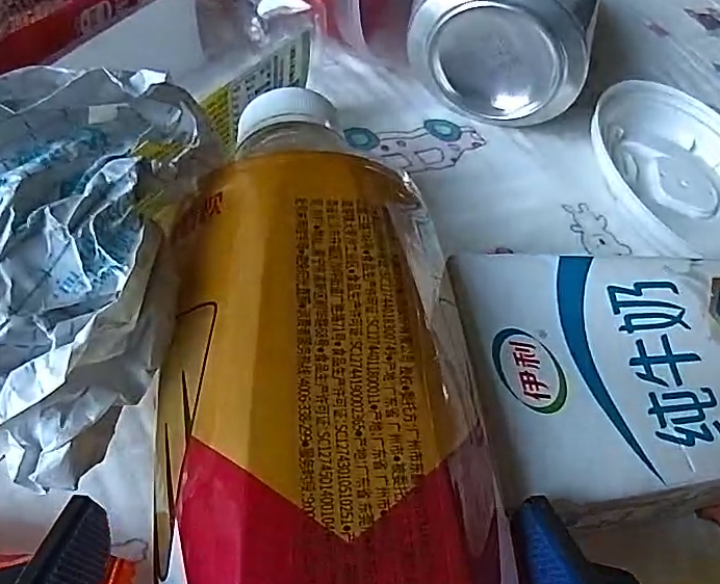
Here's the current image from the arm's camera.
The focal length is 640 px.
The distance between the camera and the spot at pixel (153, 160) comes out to 12.0 cm.
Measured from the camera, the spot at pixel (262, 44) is 22.1 cm away.
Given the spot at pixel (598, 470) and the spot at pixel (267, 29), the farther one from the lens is the spot at pixel (267, 29).
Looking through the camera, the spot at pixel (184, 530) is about 9.3 cm away.
